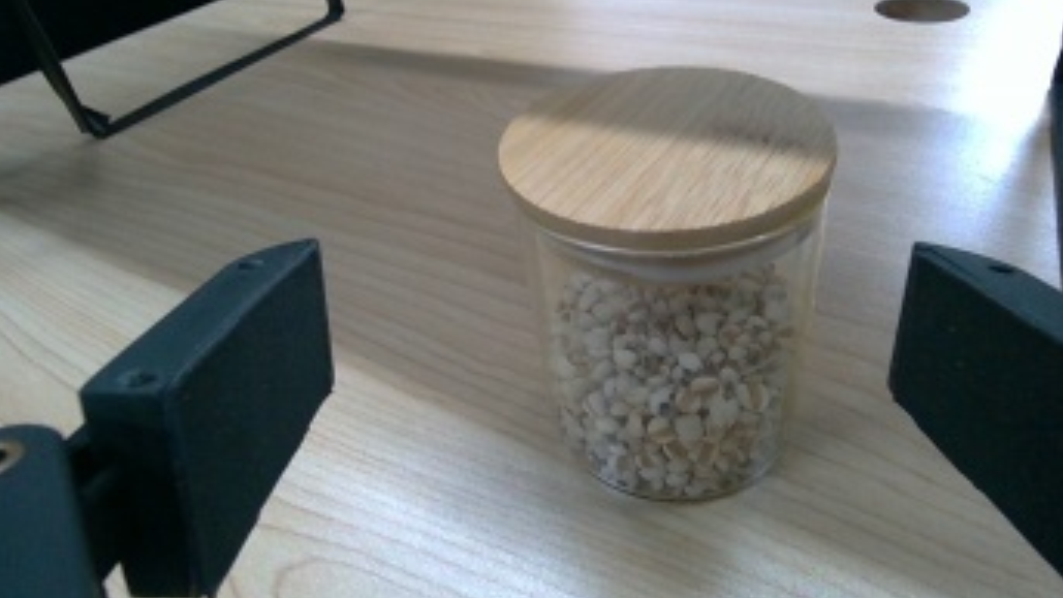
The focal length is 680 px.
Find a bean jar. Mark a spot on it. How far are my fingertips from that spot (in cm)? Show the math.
Where the fingertips would meet: at (603, 273), depth ≈ 11.2 cm
Bean jar: at (667, 165), depth ≈ 12.8 cm
Forward = object depth − fingertip depth = 12.8 − 11.2 = 1.6 cm
Right of the fingertips ≈ 1.4 cm
Down from the fingertips ≈ -2.0 cm
Distance = √(forward² + right² + down²) = √(1.6² + 1.4² + (-2.0)²) = 2.9 cm
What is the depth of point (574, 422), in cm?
16.2
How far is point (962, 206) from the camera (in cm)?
23.9
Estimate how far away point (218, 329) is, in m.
0.070
